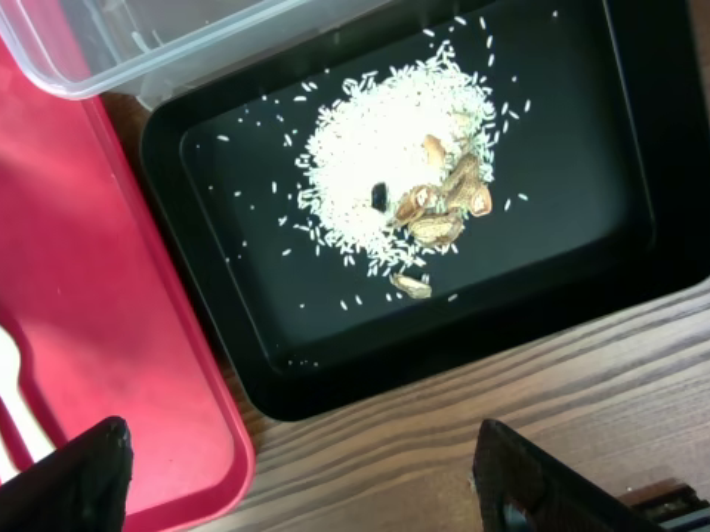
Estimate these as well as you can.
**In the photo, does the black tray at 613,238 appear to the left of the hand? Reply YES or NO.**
NO

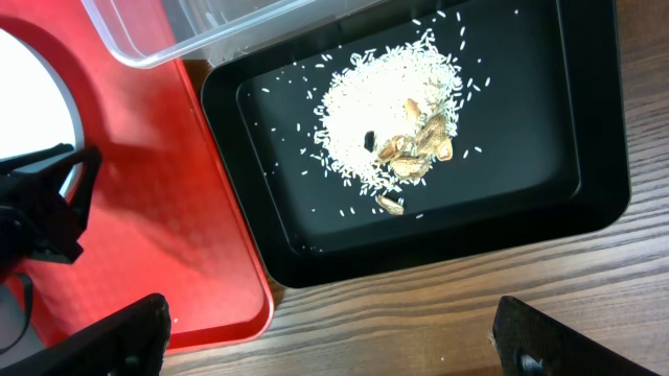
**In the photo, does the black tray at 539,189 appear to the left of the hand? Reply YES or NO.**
NO

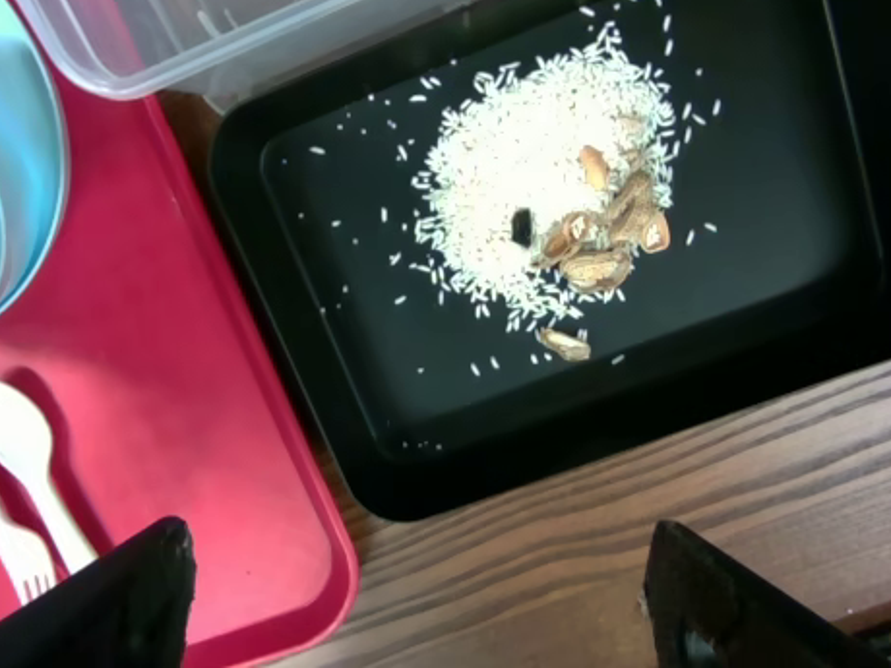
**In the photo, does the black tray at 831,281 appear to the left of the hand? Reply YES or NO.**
NO

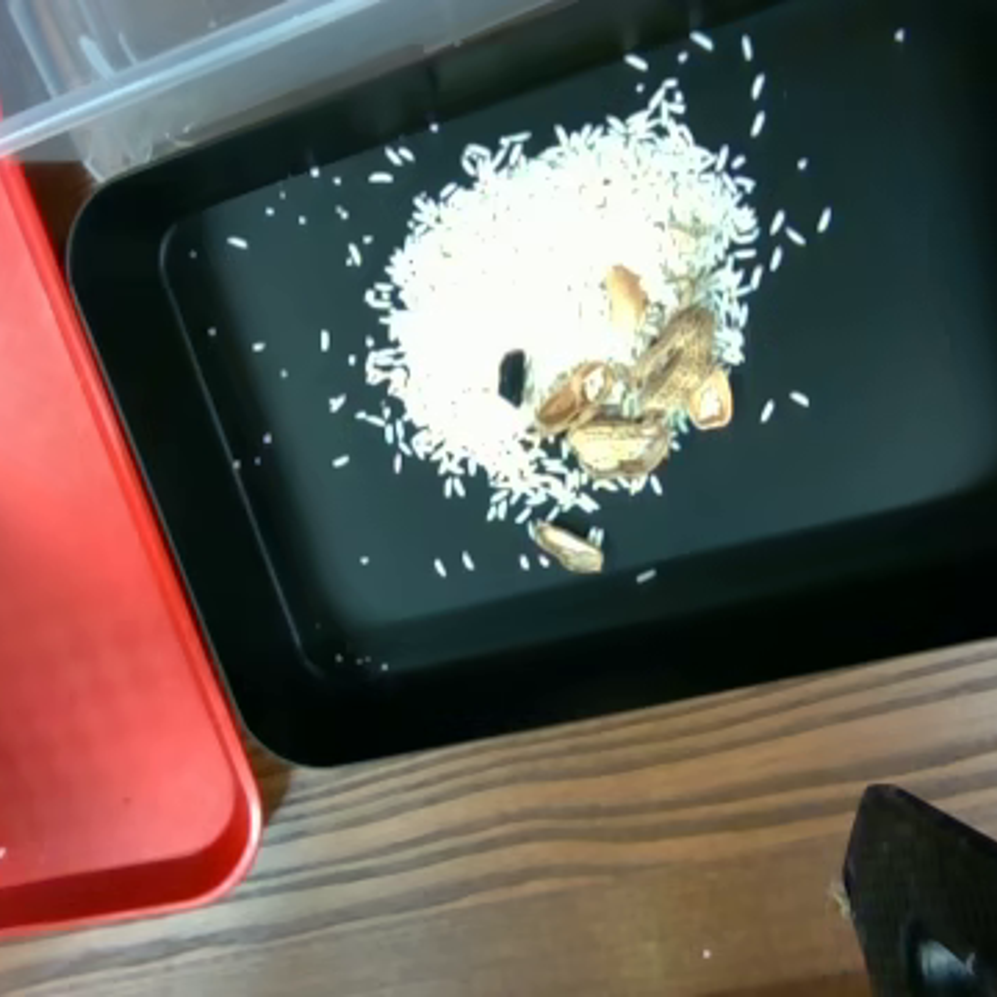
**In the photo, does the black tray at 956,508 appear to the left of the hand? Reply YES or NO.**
NO

